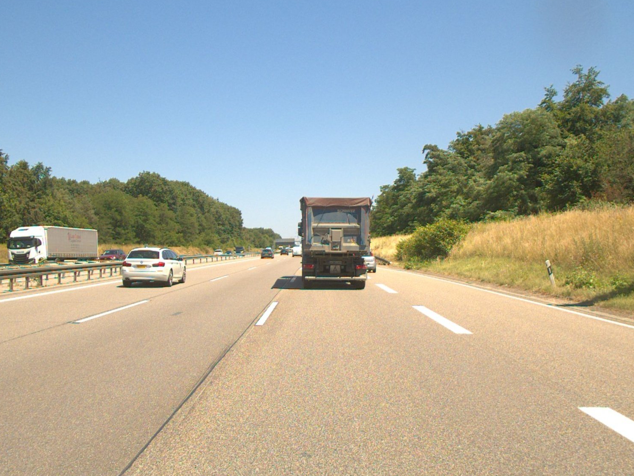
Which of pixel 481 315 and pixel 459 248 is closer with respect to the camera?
pixel 481 315

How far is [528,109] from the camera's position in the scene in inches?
2851

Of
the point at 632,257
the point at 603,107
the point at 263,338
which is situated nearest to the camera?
the point at 263,338

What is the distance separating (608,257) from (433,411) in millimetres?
18835

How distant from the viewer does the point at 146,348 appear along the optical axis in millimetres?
10690

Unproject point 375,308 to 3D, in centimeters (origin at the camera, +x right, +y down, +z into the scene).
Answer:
(151, 174, 1784)

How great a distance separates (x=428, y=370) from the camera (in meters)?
8.90

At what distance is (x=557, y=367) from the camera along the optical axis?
9172mm

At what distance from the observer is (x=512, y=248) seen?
3514 centimetres

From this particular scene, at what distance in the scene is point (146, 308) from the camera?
699 inches

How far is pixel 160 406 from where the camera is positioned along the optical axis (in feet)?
22.2

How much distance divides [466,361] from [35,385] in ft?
18.3

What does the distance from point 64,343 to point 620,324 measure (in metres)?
10.9

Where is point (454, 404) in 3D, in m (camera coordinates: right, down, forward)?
(1.38, 1.60, 6.97)

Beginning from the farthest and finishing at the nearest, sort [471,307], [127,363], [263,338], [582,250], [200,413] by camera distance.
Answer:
[582,250]
[471,307]
[263,338]
[127,363]
[200,413]

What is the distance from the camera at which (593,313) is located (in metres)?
17.0

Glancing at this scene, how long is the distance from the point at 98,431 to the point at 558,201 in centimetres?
4940

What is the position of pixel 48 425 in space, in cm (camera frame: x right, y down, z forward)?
(-234, 156, 594)

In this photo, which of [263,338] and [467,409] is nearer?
[467,409]

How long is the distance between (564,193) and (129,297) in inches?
1418

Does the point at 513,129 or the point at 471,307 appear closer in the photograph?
the point at 471,307

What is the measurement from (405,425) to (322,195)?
2193 cm

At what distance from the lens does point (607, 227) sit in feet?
86.7
